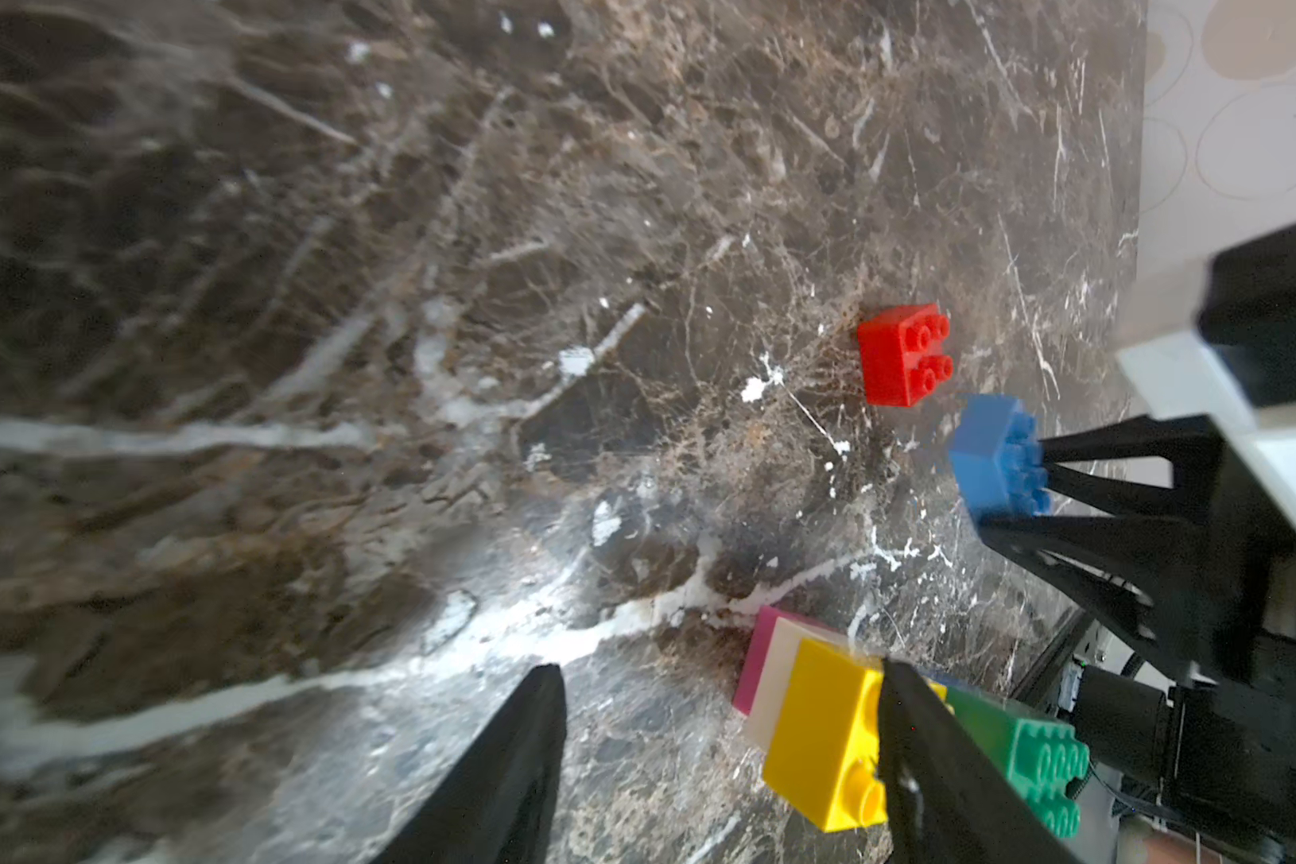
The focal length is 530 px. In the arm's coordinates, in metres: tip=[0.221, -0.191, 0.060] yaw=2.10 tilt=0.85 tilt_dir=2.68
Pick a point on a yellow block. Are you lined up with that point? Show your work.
Yellow block: pixel (824, 752)
Going straight down, the gripper lands at: (573, 603)
Error right in the image ≈ 0.032 m
Error up in the image ≈ -0.026 m
Image right, in the arm's axes = (cos(yaw), sin(yaw)) = (cos(2.10), sin(2.10)) = (-0.505, 0.863)
Image up, in the arm's axes = (-sin(yaw), cos(yaw)) = (-0.863, -0.505)
Move = error right × image right + error up × image up = 0.032 × (-0.505, 0.863) + (-0.026) × (-0.863, -0.505) = (0.006, 0.041) m
Target = tip + move = (0.221, -0.191) + (0.006, 0.041) = (0.227, -0.150) m
Distance to move = √(0.006² + 0.041²) = 0.041 m
Lined up (within 0.02 m)? 0.041 ≥ 0.02, so no
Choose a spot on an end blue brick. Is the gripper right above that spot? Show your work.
End blue brick: pixel (993, 447)
Going straight down, the gripper lands at: (573, 603)
Error right in the image ≈ 0.157 m
Error up in the image ≈ 0.024 m
Image right, in the arm's axes = (cos(yaw), sin(yaw)) = (cos(2.10), sin(2.10)) = (-0.505, 0.863)
Image up, in the arm's axes = (-sin(yaw), cos(yaw)) = (-0.863, -0.505)
Move = error right × image right + error up × image up = 0.157 × (-0.505, 0.863) + 0.024 × (-0.863, -0.505) = (-0.100, 0.123) m
Target = tip + move = (0.221, -0.191) + (-0.100, 0.123) = (0.121, -0.068) m
Distance to move = √((-0.100)² + 0.123²) = 0.159 m
Lined up (within 0.02 m)? 0.159 ≥ 0.02, so no
